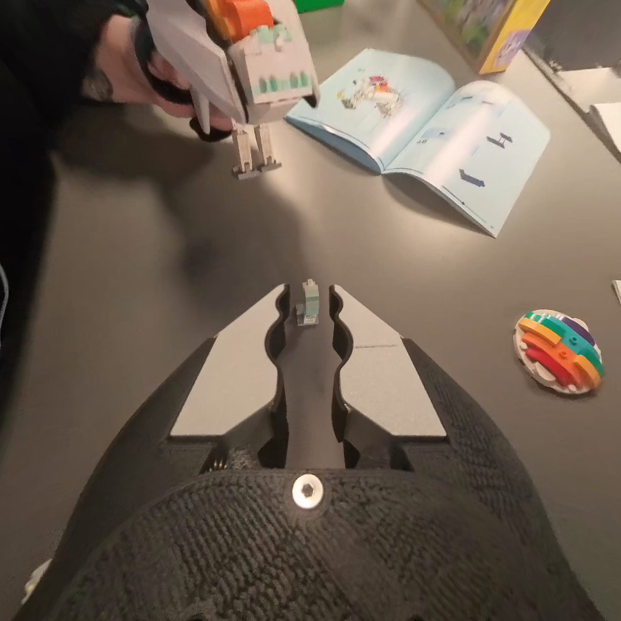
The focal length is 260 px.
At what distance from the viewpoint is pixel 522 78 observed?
328 mm

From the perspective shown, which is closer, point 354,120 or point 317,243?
point 317,243

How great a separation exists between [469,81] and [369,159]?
0.669 feet

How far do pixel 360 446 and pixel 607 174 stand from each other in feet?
1.321

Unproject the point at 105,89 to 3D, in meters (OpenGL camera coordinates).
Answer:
(-0.187, 0.201, -0.237)

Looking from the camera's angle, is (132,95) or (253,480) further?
(132,95)

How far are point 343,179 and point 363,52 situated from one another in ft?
0.698

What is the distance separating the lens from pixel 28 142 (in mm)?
209

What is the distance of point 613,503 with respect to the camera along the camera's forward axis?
165 millimetres

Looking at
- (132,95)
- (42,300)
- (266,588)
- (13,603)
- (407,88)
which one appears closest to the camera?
(266,588)

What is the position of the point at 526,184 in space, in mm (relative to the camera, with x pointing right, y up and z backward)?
(218, 127, -263)

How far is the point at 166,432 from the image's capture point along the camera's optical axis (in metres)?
0.065

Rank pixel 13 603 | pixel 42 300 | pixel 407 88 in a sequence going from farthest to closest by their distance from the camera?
pixel 407 88 > pixel 42 300 > pixel 13 603

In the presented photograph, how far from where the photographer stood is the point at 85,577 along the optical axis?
4.1 cm

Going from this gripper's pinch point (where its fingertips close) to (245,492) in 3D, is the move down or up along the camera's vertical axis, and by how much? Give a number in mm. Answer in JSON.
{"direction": "down", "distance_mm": 48}

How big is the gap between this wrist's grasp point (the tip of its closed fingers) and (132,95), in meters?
0.260

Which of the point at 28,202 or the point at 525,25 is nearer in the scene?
the point at 28,202

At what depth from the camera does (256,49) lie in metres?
0.110

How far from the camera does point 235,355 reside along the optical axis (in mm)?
88

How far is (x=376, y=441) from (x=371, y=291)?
0.156m

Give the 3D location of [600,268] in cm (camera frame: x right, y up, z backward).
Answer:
(25.6, 3.7, -23.1)

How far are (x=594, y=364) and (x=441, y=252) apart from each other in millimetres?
134

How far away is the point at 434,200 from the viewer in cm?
24.9

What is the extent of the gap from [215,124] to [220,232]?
0.088 metres

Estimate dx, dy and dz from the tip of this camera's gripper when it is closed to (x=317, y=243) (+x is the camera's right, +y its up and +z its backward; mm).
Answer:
(6, 44, -70)

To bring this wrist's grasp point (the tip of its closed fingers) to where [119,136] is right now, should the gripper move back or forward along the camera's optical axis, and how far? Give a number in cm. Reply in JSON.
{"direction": "forward", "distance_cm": 10.1}

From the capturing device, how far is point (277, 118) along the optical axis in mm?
144
